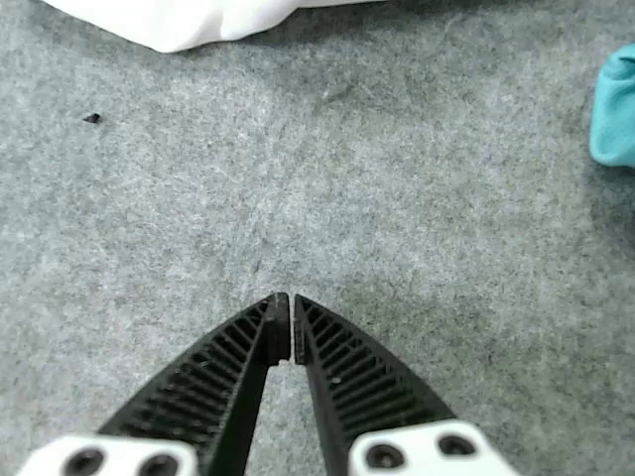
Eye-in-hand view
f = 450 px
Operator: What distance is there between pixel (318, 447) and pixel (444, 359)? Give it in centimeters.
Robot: 4.6 cm
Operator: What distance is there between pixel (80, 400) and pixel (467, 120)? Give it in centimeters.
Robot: 15.7 cm
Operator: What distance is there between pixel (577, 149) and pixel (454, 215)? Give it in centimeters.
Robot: 4.0 cm
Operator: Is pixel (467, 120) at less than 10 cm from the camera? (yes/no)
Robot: no
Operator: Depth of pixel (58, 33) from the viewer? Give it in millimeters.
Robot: The camera is 182 mm from pixel (58, 33).
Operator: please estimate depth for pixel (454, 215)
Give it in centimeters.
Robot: About 13.9 cm from the camera.
